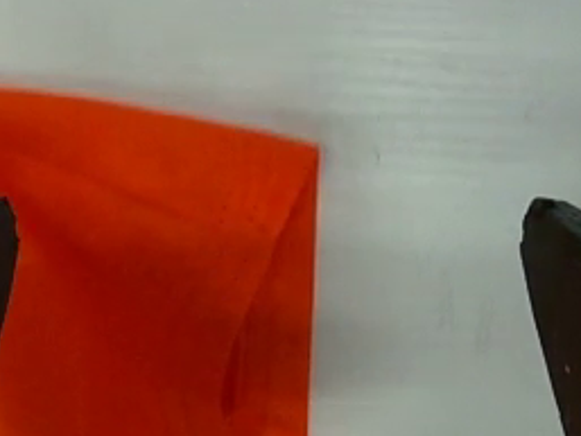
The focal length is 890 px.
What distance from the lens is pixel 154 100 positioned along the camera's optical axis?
0.659ft

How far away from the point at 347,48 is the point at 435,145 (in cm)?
3.2

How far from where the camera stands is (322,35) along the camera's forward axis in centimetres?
20.4

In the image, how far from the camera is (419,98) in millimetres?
211

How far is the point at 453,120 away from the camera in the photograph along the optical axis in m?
0.213

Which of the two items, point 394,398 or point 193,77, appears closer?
point 193,77

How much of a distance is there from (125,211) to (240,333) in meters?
0.040

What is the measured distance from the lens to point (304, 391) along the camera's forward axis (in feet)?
0.717

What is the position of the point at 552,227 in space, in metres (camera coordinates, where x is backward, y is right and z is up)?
(-0.135, 0.039, -0.001)

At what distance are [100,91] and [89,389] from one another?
0.067m

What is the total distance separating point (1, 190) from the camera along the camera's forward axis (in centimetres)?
19.6

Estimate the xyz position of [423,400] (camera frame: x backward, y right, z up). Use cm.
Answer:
(-22.7, 3.3, -4.4)

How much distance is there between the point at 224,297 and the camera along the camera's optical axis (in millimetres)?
212

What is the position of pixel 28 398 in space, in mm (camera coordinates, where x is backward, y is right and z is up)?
(-201, -58, -39)

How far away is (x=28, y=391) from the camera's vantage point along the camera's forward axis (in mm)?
201

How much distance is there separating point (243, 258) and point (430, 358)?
53 mm

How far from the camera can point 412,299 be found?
221 mm

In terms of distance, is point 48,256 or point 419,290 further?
point 419,290

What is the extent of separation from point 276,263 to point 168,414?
1.67 inches

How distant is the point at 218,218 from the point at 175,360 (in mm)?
35
